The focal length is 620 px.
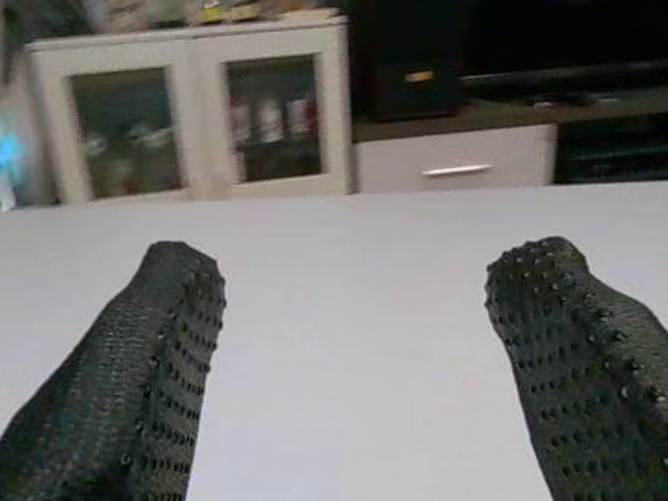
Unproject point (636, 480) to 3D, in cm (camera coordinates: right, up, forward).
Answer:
(3.2, -2.5, 6.7)

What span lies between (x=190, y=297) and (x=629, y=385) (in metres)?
0.06

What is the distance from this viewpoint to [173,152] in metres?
1.18

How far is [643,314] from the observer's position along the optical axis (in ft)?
0.25

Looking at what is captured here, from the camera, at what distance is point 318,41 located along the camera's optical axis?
1.12 metres

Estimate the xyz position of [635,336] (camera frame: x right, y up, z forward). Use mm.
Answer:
(35, -10, 73)

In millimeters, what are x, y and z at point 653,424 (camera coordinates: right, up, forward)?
(33, -18, 64)

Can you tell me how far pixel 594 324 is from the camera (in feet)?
0.25

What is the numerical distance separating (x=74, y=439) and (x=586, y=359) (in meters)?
0.06

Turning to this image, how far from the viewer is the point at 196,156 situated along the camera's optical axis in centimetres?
118.0

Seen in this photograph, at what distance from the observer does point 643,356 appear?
0.229 feet

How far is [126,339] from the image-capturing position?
0.07 meters

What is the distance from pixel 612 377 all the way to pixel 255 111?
1.16 meters

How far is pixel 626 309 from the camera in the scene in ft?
0.25

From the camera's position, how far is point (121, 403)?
0.06 metres

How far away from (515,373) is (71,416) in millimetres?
69
